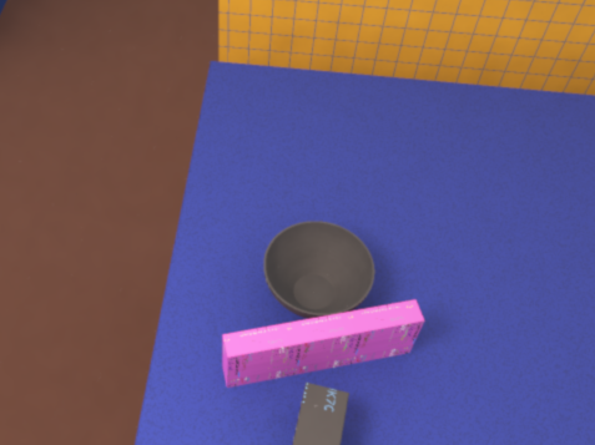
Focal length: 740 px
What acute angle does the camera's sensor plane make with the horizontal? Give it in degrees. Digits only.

36

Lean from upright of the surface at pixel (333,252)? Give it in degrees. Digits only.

36

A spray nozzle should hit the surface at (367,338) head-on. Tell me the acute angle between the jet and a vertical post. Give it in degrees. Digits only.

90

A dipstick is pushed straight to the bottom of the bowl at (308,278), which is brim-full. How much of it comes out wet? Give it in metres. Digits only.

0.051

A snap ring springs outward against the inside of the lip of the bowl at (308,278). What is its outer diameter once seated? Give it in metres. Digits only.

0.108

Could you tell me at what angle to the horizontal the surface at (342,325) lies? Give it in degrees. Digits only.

0

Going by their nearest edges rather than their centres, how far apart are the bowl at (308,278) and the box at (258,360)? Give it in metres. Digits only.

0.008

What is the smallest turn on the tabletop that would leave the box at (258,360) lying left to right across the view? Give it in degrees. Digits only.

15

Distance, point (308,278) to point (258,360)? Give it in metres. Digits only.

0.140

